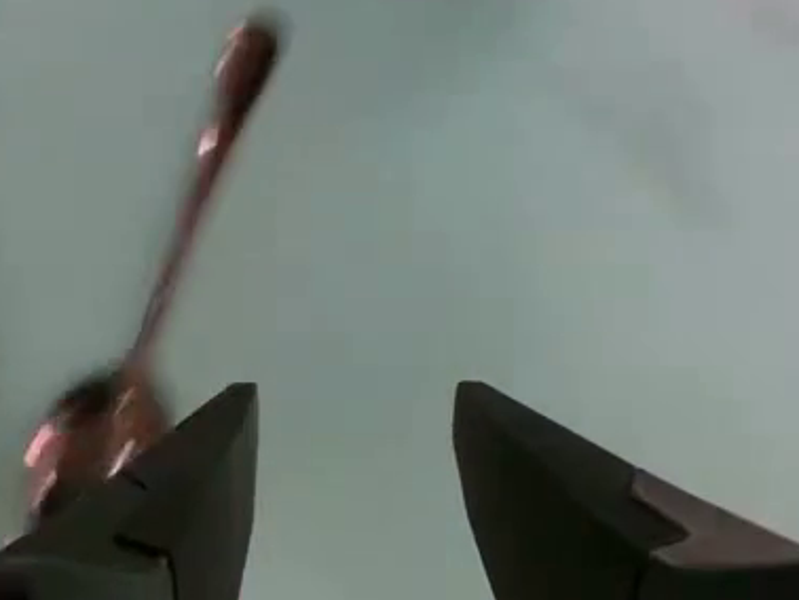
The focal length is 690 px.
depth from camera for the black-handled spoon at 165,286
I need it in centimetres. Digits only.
21

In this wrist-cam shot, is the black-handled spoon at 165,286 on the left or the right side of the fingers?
left

